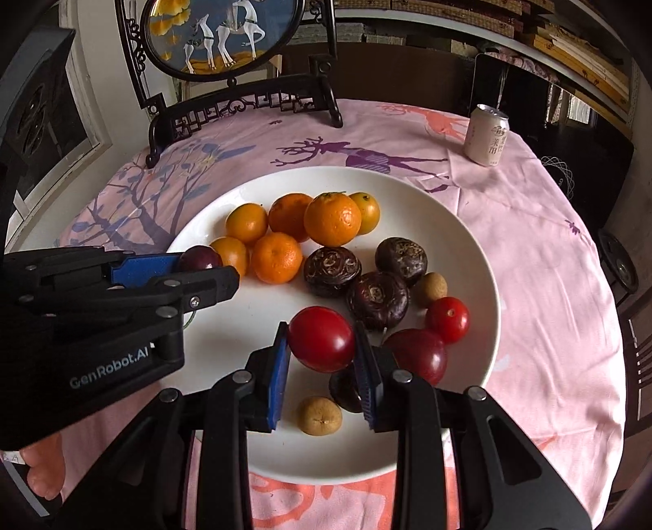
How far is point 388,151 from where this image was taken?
0.32 m

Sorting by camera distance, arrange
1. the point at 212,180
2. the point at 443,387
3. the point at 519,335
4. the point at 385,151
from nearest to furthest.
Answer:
the point at 443,387, the point at 519,335, the point at 212,180, the point at 385,151

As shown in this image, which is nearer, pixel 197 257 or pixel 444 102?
pixel 197 257

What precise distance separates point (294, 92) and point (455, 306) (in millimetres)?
464

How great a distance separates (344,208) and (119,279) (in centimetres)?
14.3

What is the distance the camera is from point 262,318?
0.571 feet

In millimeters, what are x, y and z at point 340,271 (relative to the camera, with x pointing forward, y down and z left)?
(170, 4, -10)

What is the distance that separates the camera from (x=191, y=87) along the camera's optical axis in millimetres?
993

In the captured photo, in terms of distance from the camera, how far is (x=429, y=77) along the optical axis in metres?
0.73

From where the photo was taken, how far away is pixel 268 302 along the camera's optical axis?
182 millimetres

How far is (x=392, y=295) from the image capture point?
15.4cm

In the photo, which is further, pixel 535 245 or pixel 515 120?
pixel 515 120

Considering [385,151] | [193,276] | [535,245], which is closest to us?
[193,276]

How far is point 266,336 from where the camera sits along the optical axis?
165 mm

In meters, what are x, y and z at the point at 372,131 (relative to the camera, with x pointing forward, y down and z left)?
(0.376, -0.226, -0.078)

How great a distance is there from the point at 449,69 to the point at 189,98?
4.377 ft

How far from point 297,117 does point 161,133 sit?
28.6 centimetres

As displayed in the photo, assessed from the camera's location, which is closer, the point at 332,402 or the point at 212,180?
the point at 332,402

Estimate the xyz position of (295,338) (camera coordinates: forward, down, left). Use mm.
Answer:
(105, 32, 13)

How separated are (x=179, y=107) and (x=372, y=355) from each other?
54.0 centimetres

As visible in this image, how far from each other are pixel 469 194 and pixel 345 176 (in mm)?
147

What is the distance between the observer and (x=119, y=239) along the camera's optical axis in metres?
0.25

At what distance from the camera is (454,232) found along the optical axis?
18.5cm
